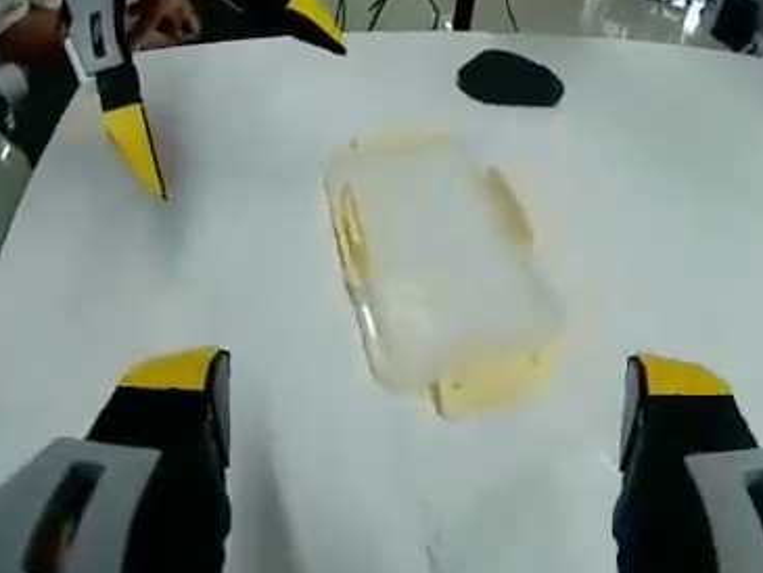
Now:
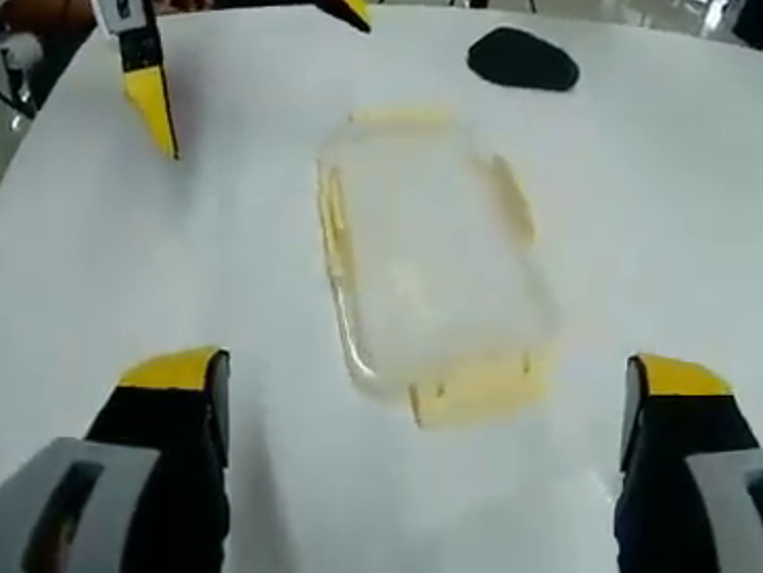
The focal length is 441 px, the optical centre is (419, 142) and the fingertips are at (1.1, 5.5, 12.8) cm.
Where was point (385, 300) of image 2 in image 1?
[399, 307]
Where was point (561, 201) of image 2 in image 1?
[556, 208]
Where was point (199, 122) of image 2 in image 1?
[191, 155]
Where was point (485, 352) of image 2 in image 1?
[494, 349]
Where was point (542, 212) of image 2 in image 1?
[540, 219]
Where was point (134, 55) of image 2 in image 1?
[113, 94]
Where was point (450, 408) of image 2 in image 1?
[466, 400]
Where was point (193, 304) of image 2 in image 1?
[202, 326]
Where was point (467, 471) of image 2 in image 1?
[486, 457]
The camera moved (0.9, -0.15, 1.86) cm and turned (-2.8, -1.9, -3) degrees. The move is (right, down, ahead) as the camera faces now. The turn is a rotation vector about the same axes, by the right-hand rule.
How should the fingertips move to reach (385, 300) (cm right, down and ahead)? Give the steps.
In image 1: (399, 307)
Lens distortion: small
Without the rotation = (399, 307) rotated by (2.8, 1.9, 3) degrees = (406, 282)
Parallax in x = 406 - 385 = 21 px
Pixels from centre = 406 - 419 = -13 px
Depth = (focal length × move right - pixels from centre × move ahead) / parallax = (441 × 0.9 - (-13) × 1.86) / 21 = (396.9 - (-24.18)) / 21 = 421.08 / 21 = 20.1 cm
Right of the camera ≈ -1.6 cm
Down from the camera ≈ 7.5 cm
Offset = (right, down, depth) - fingertips = (-1.6, 7.5, 20.1) - (1.1, 5.5, 12.8) = (-2.7, 2.0, 7.3) cm
Between the fingers? no
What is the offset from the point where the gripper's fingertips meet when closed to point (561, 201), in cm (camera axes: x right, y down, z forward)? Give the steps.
In image 1: (556, 208)
Lens distortion: small
Without the rotation = (556, 208) rotated by (2.8, 1.9, 3) degrees = (568, 194)
Parallax in x = 568 - 561 = 7 px, too small to triangulate
Estimated depth ≈ 27.7 cm
Right of the camera ≈ 9.3 cm
Down from the camera ≈ 3.9 cm
Offset = (right, down, depth) - fingertips = (9.3, 3.9, 27.7) - (1.1, 5.5, 12.8) = (8.2, -1.6, 14.9) cm
Between the fingers? no
